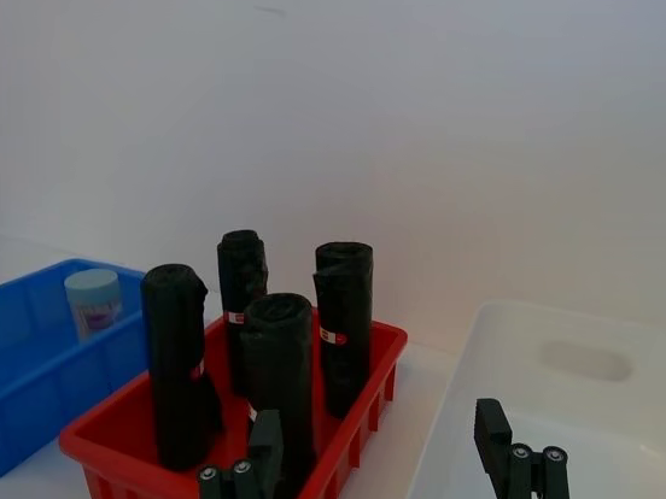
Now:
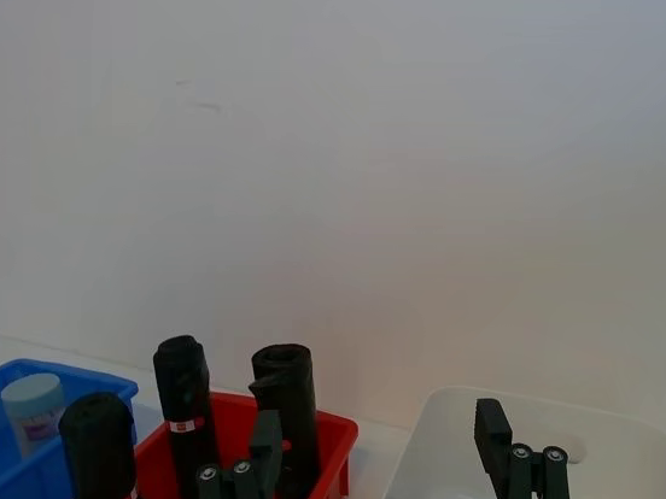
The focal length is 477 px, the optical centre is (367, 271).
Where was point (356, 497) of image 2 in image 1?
[400, 404]
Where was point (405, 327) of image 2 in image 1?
[456, 246]
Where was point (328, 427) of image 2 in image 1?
[380, 333]
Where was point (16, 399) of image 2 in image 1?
[78, 287]
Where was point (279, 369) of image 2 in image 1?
[342, 260]
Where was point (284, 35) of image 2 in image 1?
out of view
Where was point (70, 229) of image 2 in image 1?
[123, 139]
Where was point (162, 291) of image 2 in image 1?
[211, 204]
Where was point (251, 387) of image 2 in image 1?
[314, 276]
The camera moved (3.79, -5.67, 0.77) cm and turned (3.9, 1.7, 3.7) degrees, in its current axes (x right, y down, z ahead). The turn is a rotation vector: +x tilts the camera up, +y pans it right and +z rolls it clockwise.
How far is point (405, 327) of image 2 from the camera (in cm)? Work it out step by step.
Same point in image 1: (456, 246)
Lens distortion: small
Corrected for the turn = (456, 246) rotated by (-3.9, -1.7, -3.7) degrees = (441, 273)
Shift in y = 273 − 327 = -54 px
Pixels from centre = 273 − 271 = 2 px
Depth = (focal length × move down − pixels from centre × move ahead) / shift = (477 × (-5.67) − 2 × 0.77) / (-54) = (-2704.59 − 1.54) / (-54) = -2706.13 / (-54) = 50.1 cm
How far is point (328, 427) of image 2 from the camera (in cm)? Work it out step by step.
Same point in image 1: (380, 333)
Lens distortion: small
Corrected for the turn = (380, 333) rotated by (-3.9, -1.7, -3.7) degrees = (371, 366)
Shift in y = 366 − 427 = -61 px
Pixels from centre = 366 − 271 = 95 px
Depth = (focal length × move down − pixels from centre × move ahead) / shift = (477 × (-5.67) − 95 × 0.77) / (-61) = (-2704.59 − 73.15) / (-61) = -2777.74 / (-61) = 45.5 cm
